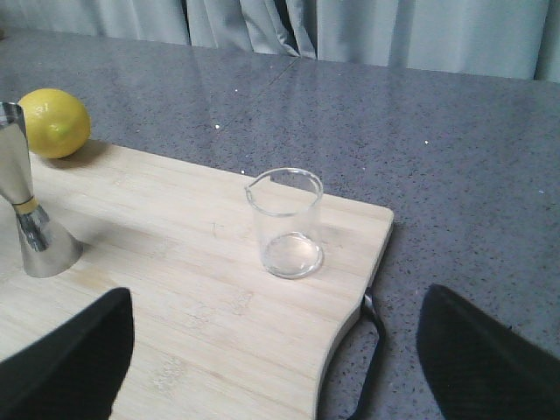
[request] Would the black handle sit on the right once the photo is rotated through 180 degrees?
Options: yes | no
[reply] no
[request] Moving the lemon the least distance sideways to touch a side border, which border, right or left, would it touch?
Options: right | left
[reply] left
[request] Is the lemon the wrong answer to 'which is more to the right in this image, the lemon or the black handle?'
Options: yes | no
[reply] yes
